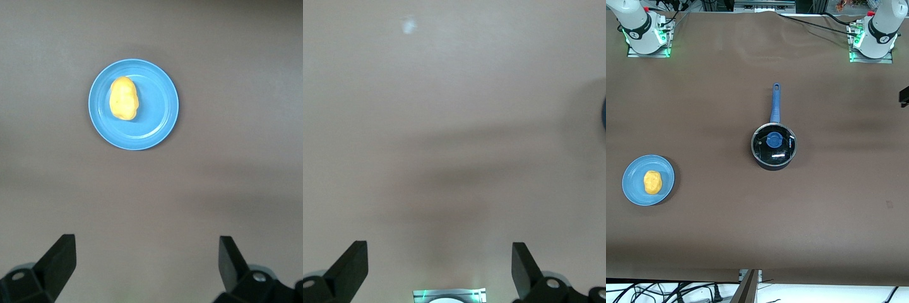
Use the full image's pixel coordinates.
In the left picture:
- Could you tell me how far to the left or right the potato near (123, 99) is from the fingers?
- 7.4 cm left, more or less.
- Along the approach vector, what's the offset from the TCP to the potato near (123, 99)?
- About 36.5 cm.
